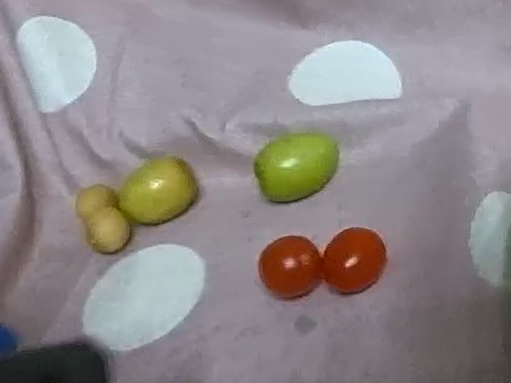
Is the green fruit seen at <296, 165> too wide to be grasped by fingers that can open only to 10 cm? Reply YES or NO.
NO
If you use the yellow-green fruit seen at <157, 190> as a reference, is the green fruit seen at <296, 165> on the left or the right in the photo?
right
